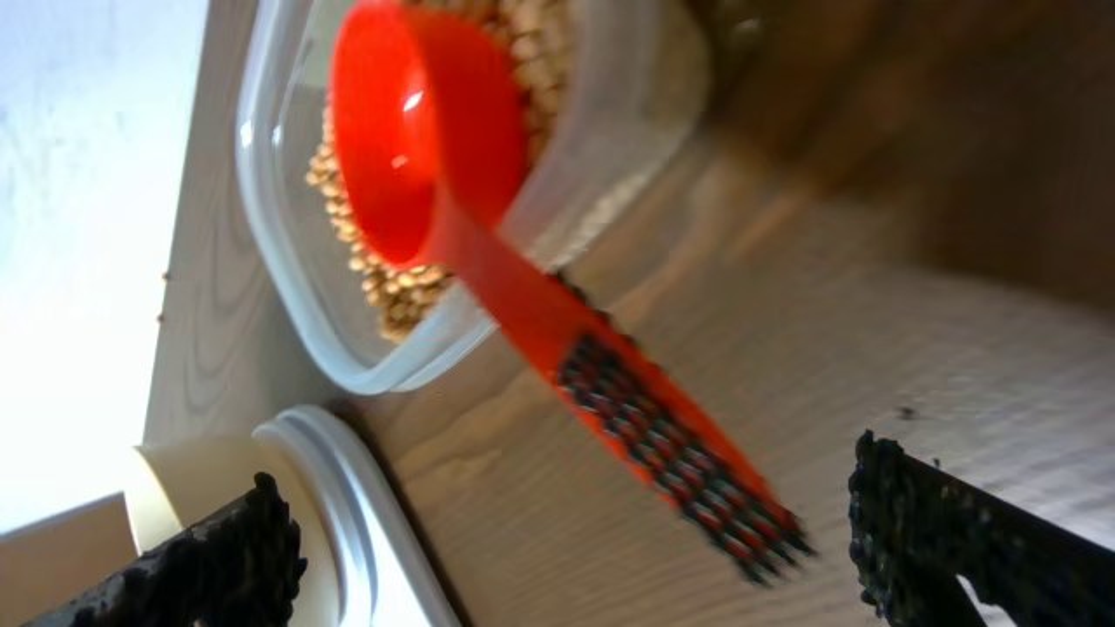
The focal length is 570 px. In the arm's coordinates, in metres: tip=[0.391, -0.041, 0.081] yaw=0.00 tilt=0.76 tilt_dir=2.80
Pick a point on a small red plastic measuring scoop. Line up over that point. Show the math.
Small red plastic measuring scoop: pixel (446, 129)
Where the gripper would land: (771, 386)
Offset right in the picture: about -0.044 m
Offset up in the picture: about 0.068 m
Picture right, in the arm's axes = (cos(yaw), sin(yaw)) = (cos(0.00), sin(0.00)) = (1.000, 0.000)
Picture up, in the arm's axes = (-sin(yaw), cos(yaw)) = (0.000, 1.000)
Move = offset right * picture right + offset up * picture up = -0.044 * (1.000, 0.000) + 0.068 * (0.000, 1.000) = (-0.044, 0.068) m
New position = tip + move = (0.391, -0.041) + (-0.044, 0.068) = (0.347, 0.027) m
Distance to move = sqrt((-0.044)^2 + 0.068^2) = 0.081 m
Lined up already (within 0.02 m)? 0.081 >= 0.02, so no
